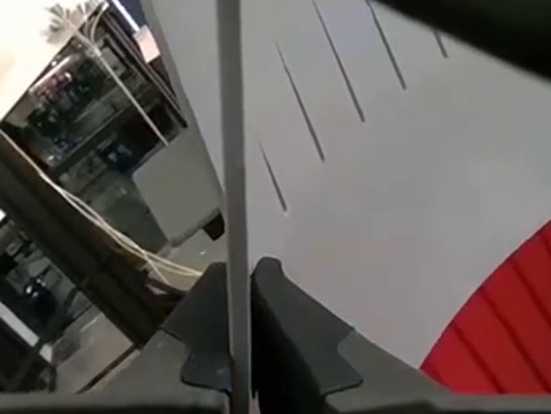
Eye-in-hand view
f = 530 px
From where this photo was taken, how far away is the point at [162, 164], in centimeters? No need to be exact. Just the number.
123
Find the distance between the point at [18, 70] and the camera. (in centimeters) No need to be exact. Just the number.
282
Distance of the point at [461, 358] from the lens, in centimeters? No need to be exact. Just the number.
35
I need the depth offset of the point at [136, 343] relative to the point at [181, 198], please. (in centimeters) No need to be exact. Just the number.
-52
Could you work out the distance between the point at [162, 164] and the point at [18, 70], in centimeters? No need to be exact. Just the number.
212
